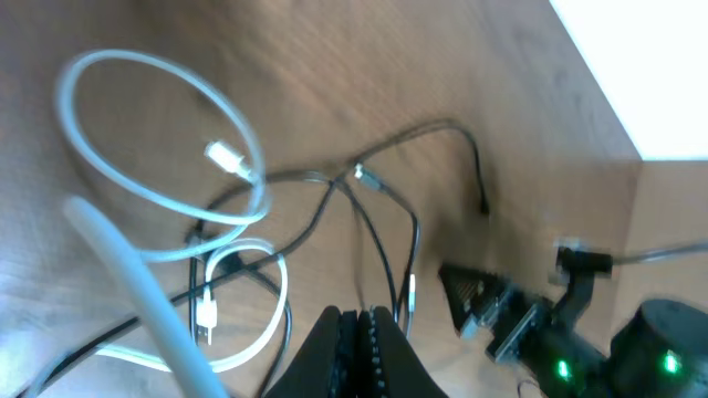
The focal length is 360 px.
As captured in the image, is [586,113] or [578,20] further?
[586,113]

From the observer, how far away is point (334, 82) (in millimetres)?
310

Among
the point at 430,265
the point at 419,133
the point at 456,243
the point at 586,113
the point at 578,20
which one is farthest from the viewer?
the point at 586,113

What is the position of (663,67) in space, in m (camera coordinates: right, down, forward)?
(0.557, -0.239, 0.646)

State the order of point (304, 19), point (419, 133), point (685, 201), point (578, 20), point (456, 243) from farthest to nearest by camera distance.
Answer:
1. point (685, 201)
2. point (578, 20)
3. point (456, 243)
4. point (419, 133)
5. point (304, 19)

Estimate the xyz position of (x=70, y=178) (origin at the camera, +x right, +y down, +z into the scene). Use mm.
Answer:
(-163, -12, 202)

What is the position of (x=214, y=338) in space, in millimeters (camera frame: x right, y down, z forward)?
(-105, 102, 262)

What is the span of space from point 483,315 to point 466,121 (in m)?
0.23

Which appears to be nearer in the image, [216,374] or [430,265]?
[216,374]

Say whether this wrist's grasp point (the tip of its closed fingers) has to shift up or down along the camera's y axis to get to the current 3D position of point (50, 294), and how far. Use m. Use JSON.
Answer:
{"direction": "down", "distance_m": 0.020}

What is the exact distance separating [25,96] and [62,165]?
3.8 cm

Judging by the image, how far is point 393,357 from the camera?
0.07m

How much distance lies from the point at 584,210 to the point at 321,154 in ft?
2.07

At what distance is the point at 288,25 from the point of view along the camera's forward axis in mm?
279

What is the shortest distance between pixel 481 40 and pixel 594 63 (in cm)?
37.3

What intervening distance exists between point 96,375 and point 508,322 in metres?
0.31

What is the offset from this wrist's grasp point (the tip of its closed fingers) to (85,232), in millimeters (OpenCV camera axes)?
(-158, -14, 113)

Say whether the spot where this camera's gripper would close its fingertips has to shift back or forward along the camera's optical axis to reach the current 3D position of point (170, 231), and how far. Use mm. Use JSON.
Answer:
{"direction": "forward", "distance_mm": 143}

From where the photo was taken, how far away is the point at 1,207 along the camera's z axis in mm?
186

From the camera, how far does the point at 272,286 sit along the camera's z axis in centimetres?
28.9

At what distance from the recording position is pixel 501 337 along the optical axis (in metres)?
0.32

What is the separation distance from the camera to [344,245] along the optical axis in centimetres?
33.1

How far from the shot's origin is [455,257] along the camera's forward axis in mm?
442

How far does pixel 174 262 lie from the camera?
0.24 metres

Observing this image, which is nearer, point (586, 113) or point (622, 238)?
point (586, 113)

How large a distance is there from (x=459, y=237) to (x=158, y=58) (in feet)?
1.19

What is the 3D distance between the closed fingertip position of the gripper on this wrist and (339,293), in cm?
24.4
